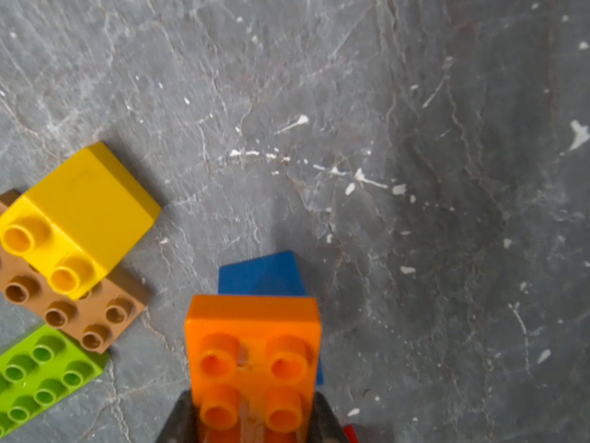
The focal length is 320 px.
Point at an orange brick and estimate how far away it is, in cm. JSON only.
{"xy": [253, 338], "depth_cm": 7.5}
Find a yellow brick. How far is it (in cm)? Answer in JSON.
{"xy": [84, 215], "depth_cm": 9.6}
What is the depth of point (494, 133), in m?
0.119
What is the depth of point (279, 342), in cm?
7.3
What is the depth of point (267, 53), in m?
0.104
